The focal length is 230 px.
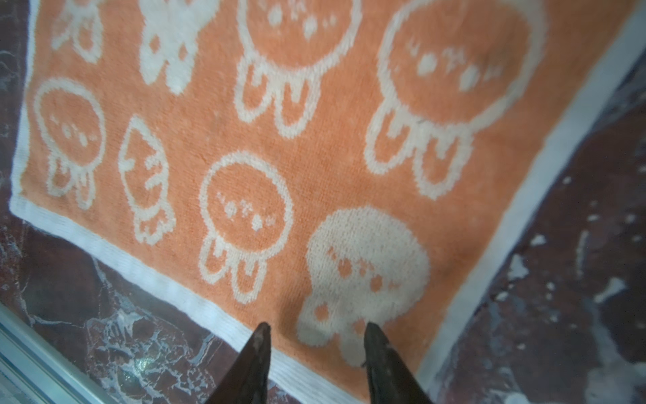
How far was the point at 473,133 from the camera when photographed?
0.081 metres

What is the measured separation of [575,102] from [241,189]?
0.127m

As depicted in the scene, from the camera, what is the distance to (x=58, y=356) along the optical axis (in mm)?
179

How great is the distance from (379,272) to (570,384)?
8.0cm

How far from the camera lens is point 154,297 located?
0.462 ft

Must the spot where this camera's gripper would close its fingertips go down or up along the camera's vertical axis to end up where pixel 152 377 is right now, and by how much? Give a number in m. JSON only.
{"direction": "down", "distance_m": 0.058}

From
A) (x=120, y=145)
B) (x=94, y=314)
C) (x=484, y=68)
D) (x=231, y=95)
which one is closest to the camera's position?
(x=484, y=68)

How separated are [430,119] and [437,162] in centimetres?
1.5

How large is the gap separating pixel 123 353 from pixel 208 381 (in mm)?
70

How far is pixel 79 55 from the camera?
0.122 meters

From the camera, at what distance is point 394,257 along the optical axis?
9.3 cm

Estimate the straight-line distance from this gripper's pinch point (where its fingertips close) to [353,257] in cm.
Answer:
3.4

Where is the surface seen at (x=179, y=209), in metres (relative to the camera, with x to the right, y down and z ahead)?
(-0.069, 0.003, 0.117)

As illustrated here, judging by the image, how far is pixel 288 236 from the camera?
103 mm

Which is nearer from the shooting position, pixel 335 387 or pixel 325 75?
pixel 325 75

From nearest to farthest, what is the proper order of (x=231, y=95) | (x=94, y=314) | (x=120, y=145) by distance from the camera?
(x=231, y=95) < (x=120, y=145) < (x=94, y=314)

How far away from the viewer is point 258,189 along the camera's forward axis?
0.340 ft

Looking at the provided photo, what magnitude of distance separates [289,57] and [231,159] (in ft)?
0.156

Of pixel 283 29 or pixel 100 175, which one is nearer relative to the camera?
pixel 283 29

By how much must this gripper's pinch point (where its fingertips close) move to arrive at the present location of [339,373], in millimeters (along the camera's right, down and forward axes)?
(13, 26, 15)

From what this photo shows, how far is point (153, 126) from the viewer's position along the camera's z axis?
4.51 inches

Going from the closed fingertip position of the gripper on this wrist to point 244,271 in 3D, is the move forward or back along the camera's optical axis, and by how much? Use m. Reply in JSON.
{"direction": "forward", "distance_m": 0.019}

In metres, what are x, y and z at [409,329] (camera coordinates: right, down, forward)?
(0.041, 0.051, 0.099)

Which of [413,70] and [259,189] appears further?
[259,189]

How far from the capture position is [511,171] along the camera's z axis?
8.1 centimetres

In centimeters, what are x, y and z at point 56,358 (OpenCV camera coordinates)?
(-20.5, 11.5, 18.0)

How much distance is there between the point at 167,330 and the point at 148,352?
0.086ft
